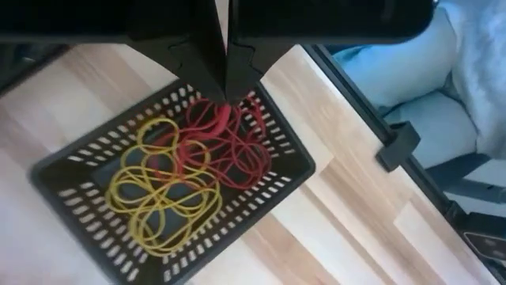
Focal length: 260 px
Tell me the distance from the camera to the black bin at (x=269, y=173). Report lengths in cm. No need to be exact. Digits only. 23
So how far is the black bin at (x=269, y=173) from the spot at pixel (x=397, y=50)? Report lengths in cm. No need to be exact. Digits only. 45
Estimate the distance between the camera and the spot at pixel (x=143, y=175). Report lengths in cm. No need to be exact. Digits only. 21
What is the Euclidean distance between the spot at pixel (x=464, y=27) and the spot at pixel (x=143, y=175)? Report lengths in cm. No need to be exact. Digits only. 67
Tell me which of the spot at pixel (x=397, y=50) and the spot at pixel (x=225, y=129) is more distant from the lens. spot at pixel (x=397, y=50)
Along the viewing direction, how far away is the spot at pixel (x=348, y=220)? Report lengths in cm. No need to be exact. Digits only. 26
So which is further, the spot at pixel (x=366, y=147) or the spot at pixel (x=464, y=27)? spot at pixel (x=464, y=27)
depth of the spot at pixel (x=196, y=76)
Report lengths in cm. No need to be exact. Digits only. 8
